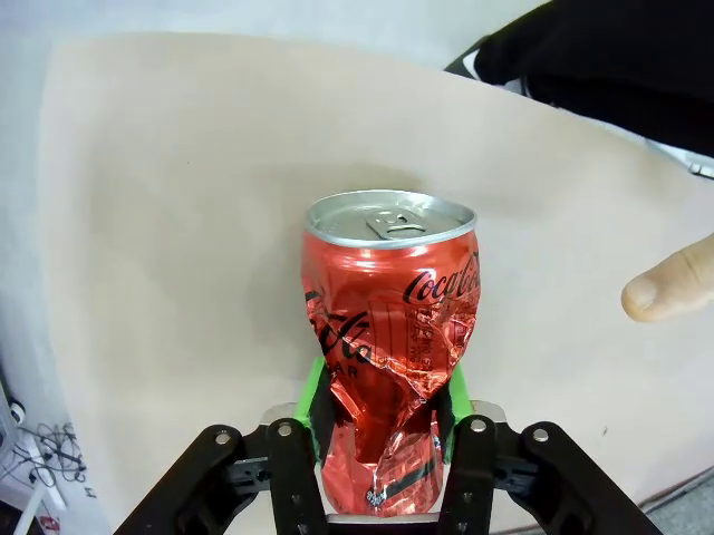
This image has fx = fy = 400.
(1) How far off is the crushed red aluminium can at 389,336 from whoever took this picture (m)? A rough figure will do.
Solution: 0.11 m
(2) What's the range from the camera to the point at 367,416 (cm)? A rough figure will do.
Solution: 12 cm
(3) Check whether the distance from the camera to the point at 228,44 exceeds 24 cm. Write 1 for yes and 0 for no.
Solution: 0
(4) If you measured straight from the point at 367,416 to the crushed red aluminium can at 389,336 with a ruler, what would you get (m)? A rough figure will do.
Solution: 0.03 m
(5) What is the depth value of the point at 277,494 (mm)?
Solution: 83 mm
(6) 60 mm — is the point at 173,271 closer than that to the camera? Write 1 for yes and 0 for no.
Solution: 0
